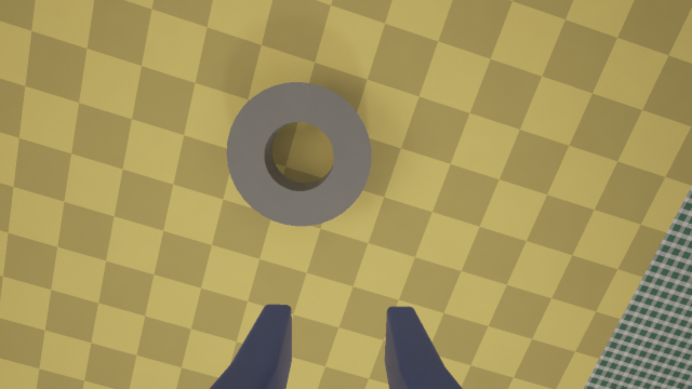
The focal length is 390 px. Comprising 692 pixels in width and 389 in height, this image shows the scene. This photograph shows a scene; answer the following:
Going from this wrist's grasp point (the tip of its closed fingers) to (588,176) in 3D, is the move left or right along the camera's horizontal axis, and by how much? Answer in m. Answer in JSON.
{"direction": "right", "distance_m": 0.125}

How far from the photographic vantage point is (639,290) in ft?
3.916

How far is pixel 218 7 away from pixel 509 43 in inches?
5.41

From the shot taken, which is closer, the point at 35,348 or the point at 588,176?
the point at 588,176

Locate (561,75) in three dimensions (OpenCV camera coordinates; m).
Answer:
(0.103, -0.057, 0.187)

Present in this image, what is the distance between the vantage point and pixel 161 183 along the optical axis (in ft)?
0.663

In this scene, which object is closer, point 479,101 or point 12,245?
point 479,101

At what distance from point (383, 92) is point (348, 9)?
4.1cm

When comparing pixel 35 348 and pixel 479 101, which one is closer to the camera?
pixel 479 101

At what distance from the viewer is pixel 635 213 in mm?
203

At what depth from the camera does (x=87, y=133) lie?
7.74 inches

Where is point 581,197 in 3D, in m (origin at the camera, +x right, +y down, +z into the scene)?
(0.121, 0.001, 0.201)

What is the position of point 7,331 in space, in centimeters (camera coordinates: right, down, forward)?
(-19.4, 7.8, 22.3)

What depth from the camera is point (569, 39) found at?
7.23 inches

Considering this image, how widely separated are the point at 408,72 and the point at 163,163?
5.15 inches

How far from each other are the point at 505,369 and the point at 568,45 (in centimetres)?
17.6

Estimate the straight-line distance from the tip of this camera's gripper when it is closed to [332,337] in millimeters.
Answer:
145

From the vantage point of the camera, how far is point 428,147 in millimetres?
196

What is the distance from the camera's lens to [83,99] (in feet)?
0.632

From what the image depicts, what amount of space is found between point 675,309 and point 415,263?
4.704ft

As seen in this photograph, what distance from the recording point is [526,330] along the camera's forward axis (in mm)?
219

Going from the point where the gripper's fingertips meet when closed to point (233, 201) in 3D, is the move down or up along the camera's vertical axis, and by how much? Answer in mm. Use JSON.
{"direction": "up", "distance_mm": 27}

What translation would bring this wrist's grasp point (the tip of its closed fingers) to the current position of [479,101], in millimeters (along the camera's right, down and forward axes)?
(67, -77, 105)

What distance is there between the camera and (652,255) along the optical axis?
0.208 metres

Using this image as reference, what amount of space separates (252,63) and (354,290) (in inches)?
5.07
